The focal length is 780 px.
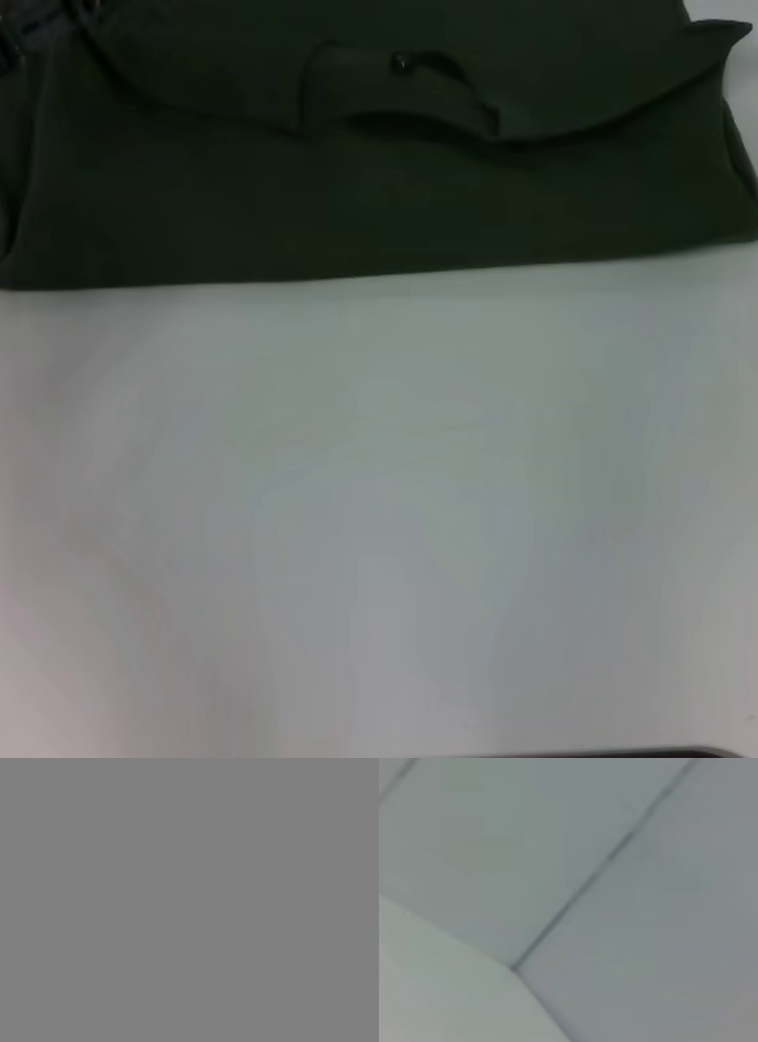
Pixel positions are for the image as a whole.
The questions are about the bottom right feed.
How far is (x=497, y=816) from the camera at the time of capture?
3.631 feet

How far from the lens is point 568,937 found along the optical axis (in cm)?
125.5

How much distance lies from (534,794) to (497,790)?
0.206 feet

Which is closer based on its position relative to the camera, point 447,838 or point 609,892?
point 447,838

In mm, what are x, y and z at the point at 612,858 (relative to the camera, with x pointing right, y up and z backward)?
(69, 66, -1263)

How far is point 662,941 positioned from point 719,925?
0.282 feet

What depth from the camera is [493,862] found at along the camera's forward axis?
1.145m

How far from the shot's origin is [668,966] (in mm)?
1143

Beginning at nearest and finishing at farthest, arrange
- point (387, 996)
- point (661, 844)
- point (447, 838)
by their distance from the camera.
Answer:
1. point (387, 996)
2. point (447, 838)
3. point (661, 844)

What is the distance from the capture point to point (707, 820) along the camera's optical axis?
3.917ft

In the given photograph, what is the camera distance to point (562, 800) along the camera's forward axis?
3.796ft

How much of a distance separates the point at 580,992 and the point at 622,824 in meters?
0.272

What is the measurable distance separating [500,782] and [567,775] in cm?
10.9

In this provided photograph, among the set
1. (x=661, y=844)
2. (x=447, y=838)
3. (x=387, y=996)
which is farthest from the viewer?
(x=661, y=844)

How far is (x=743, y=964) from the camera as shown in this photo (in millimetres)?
1083

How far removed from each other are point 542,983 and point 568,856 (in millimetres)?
207

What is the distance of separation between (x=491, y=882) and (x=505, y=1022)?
25.4cm

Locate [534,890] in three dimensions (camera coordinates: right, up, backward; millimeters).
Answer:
(-52, 16, -1222)

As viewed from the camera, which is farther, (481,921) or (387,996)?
(481,921)

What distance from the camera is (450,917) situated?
1153 millimetres

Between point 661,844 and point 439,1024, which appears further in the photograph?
point 661,844

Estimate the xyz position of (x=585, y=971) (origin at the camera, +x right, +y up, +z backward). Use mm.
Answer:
(26, -111, -1216)

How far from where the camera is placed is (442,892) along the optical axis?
112.1cm
